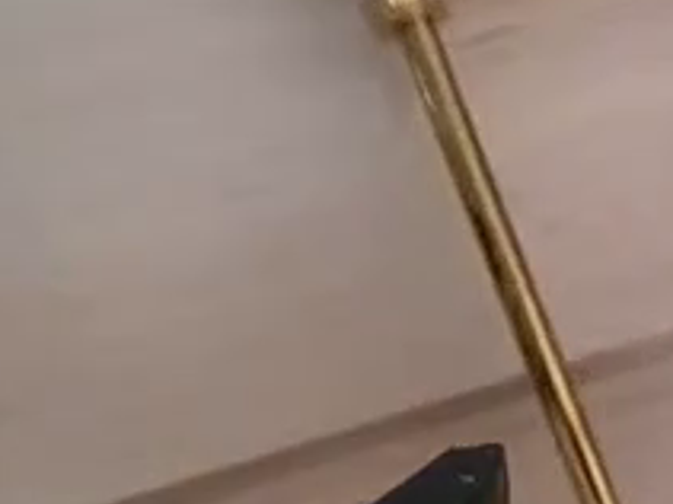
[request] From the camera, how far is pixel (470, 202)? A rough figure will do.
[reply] Around 6 inches
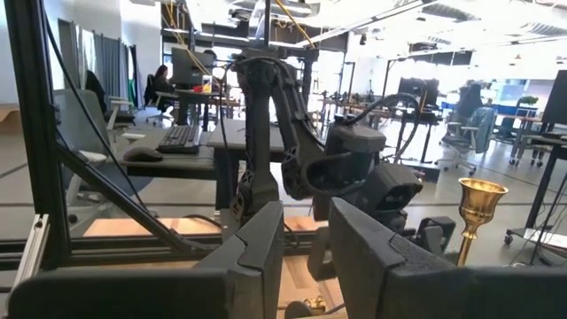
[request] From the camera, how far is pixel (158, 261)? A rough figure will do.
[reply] Around 22 inches
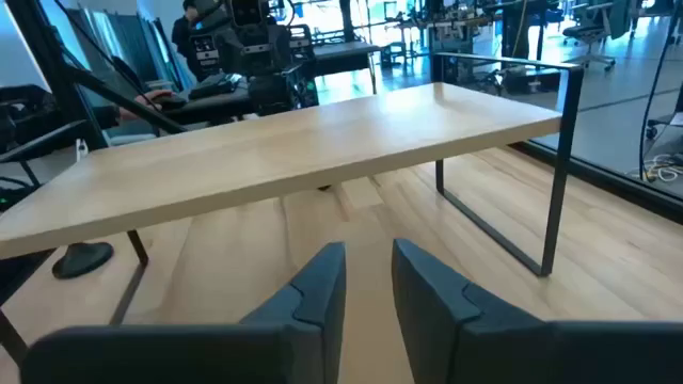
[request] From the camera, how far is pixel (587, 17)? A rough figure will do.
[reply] Around 155 inches
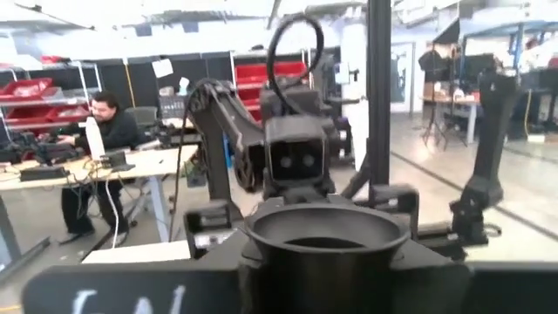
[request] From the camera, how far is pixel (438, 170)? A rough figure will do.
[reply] Around 140 inches
